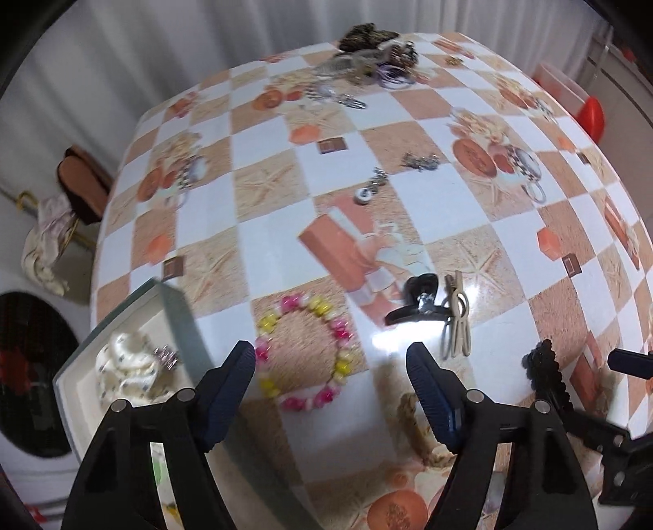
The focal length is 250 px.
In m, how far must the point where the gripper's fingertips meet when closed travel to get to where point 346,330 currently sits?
0.026

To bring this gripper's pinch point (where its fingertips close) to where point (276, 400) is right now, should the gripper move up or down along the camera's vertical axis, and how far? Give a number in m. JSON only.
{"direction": "down", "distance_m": 0.043}

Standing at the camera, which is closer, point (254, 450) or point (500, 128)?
point (254, 450)

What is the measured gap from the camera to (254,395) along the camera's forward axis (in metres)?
0.148

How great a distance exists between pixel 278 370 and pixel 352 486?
0.094 meters

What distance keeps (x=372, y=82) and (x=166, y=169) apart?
0.275 meters

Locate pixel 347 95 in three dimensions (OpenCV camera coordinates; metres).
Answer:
(0.021, -0.214, 0.237)

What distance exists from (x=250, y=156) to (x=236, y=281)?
13.0 centimetres

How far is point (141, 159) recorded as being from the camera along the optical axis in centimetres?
25.3

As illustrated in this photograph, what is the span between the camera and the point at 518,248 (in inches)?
6.19

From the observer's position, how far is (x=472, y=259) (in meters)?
0.160

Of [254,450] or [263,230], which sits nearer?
[254,450]

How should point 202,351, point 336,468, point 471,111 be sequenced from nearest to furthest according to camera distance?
point 336,468 → point 202,351 → point 471,111

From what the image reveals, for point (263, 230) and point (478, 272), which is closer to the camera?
point (478, 272)

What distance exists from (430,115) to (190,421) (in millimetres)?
309

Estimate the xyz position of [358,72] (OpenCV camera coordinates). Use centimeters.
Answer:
(3.8, -26.4, 24.0)

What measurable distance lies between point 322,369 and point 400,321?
2.26 inches

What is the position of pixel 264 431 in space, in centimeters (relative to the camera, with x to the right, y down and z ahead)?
(-4.2, 10.0, 13.9)

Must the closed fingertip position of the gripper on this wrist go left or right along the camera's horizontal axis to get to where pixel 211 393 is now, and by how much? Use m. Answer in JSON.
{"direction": "left", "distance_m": 0.040}

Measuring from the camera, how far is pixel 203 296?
17.4 centimetres

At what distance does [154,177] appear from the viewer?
0.232m

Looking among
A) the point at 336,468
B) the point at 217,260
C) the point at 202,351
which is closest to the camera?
the point at 336,468

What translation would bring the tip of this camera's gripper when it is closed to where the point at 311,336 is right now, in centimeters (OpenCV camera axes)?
(-1.1, 0.2, 2.6)

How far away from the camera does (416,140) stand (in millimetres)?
201

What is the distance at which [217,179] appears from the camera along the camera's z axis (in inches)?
8.40

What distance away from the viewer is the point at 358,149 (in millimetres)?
204

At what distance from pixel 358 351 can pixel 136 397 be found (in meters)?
0.149
